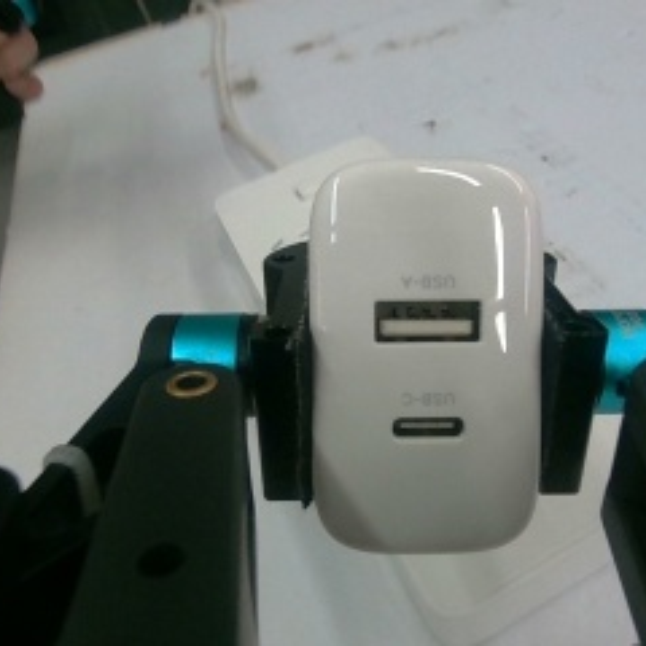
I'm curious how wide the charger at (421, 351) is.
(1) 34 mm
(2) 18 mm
1

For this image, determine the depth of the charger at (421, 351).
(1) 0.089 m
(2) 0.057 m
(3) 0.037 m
1

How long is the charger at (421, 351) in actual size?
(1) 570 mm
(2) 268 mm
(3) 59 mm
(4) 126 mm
3

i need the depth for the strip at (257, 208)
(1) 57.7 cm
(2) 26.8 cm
2

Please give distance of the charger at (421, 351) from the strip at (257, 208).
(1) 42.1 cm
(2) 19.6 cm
2

